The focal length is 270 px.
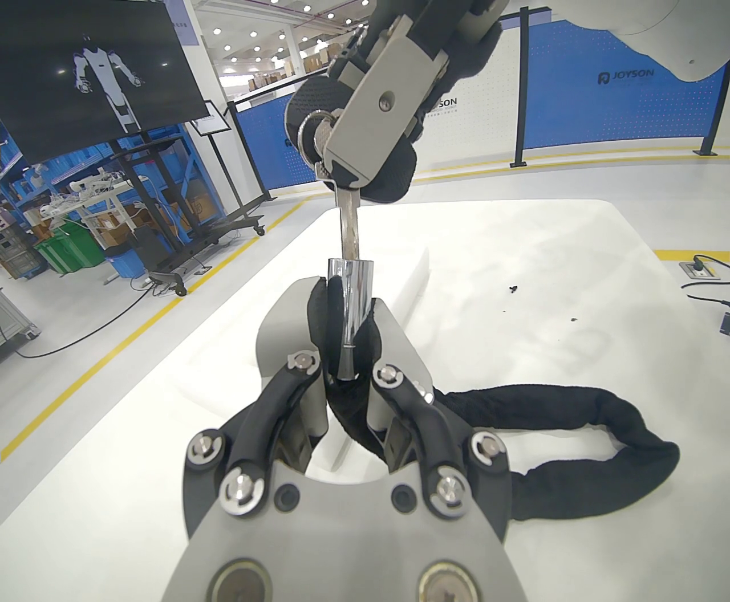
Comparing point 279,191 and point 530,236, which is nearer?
point 530,236

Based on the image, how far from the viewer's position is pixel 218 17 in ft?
9.94

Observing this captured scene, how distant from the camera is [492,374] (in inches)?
9.81

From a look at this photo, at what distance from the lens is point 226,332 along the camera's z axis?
32.1 centimetres

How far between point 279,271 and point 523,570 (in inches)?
18.41

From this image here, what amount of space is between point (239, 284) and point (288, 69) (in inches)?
133.62

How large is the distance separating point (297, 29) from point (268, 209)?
3.24 meters

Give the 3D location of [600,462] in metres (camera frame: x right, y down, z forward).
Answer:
(0.163, 0.101, 0.163)

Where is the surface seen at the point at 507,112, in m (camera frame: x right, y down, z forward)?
(1.385, -1.699, 2.276)

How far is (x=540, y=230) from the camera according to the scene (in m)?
0.43

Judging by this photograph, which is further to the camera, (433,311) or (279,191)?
(279,191)

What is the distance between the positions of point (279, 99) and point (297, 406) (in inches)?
144.40

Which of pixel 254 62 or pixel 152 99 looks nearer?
pixel 152 99

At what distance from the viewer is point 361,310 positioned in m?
0.12

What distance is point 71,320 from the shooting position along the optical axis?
82.39 inches

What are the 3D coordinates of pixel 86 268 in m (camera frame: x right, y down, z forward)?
(-3.350, -0.487, 3.296)

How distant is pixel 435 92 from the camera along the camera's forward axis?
4.01 inches

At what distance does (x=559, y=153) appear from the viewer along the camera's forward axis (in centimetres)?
232.3

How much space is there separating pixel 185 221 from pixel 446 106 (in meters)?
2.69

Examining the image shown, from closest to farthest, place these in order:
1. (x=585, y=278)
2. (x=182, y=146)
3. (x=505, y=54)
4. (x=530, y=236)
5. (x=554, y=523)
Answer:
(x=554, y=523), (x=585, y=278), (x=530, y=236), (x=505, y=54), (x=182, y=146)

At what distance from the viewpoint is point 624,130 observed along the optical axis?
6.673 ft

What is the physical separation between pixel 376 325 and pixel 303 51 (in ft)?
18.36

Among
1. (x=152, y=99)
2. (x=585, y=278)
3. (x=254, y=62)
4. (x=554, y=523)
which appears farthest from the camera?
(x=254, y=62)
